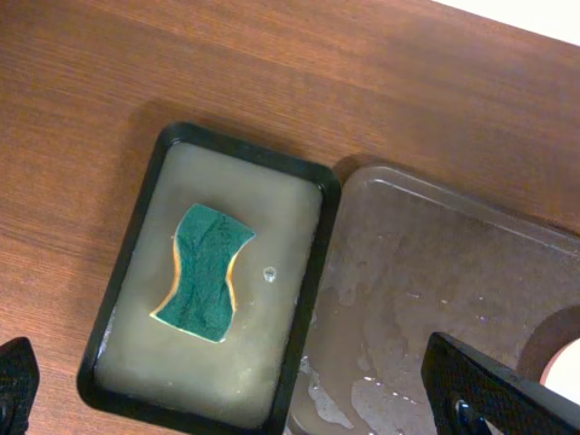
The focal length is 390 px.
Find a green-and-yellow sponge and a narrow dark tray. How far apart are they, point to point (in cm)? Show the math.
Green-and-yellow sponge: at (198, 307), depth ≈ 36.6 cm
Narrow dark tray: at (106, 400), depth ≈ 35.3 cm
Gap across the image ≈ 11.6 cm
Depth gap = 36.6 - 35.3 = 1.3 cm
Total distance = √(gap across the image² + depth gap²) = √(11.6² + 1.3²) = 11.7 cm
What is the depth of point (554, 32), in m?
0.497
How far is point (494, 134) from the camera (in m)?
0.469
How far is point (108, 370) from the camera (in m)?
0.365
